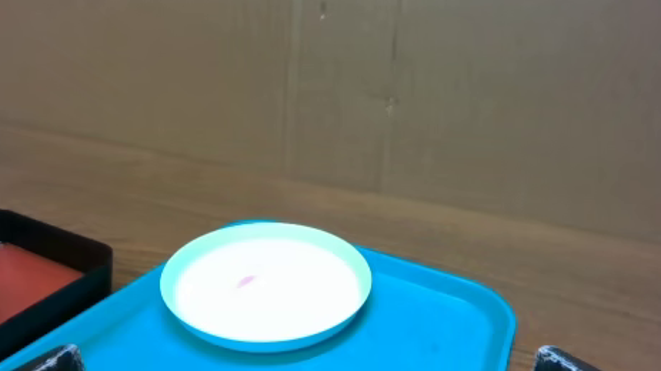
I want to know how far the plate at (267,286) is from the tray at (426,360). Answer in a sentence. From the plate at (267,286) to the tray at (426,360) it is 0.153 m.
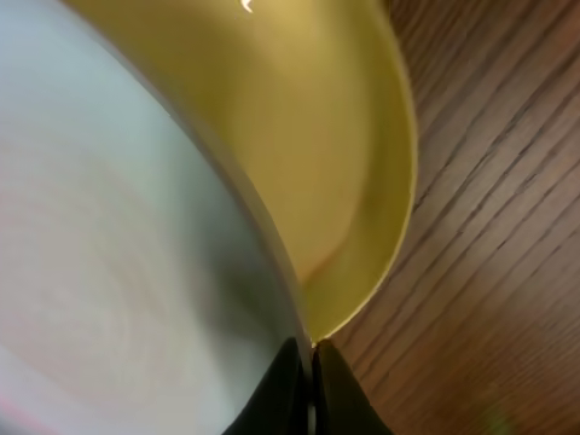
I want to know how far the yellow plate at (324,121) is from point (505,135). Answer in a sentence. From the yellow plate at (324,121) to point (505,135) it is 0.064 m.
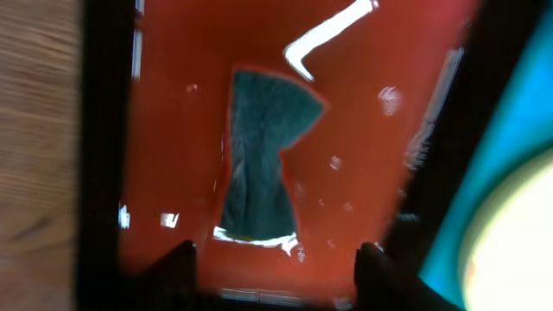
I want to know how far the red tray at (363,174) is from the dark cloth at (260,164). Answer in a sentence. From the red tray at (363,174) to the dark cloth at (260,164) it is 0.067 m.
